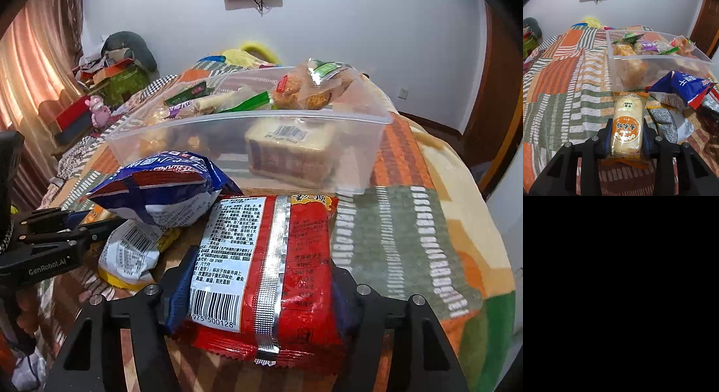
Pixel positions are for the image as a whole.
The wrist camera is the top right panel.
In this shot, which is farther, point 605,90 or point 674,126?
point 605,90

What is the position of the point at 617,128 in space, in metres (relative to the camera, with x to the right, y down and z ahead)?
(-0.004, 0.033, 0.097)

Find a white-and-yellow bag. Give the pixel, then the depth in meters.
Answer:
(672, 126), 0.096 meters

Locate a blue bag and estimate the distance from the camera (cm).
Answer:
(684, 90), 8.3 cm

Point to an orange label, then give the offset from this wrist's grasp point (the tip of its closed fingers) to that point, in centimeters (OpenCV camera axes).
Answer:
(627, 120), offset (-0.2, -0.9, -2.9)

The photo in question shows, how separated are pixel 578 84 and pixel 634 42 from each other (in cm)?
15.0

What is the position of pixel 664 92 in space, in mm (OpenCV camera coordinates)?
(66, -8, 131)

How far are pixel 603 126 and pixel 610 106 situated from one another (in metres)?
0.04

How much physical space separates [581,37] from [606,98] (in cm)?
50.2

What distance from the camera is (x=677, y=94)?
0.09 m

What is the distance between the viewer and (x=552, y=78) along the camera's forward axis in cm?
20.0

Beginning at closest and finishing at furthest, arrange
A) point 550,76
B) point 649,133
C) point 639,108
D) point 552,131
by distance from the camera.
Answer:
point 649,133
point 639,108
point 552,131
point 550,76

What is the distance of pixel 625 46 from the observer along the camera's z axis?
0.502 feet

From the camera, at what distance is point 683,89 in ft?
0.28

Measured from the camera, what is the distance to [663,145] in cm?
6.4

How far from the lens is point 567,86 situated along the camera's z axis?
0.19 meters

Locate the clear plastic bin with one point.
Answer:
[657, 70]

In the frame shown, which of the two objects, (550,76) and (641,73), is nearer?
(641,73)

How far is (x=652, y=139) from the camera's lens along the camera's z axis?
0.07 m

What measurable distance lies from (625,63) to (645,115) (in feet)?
0.26

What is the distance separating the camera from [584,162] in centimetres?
5.0
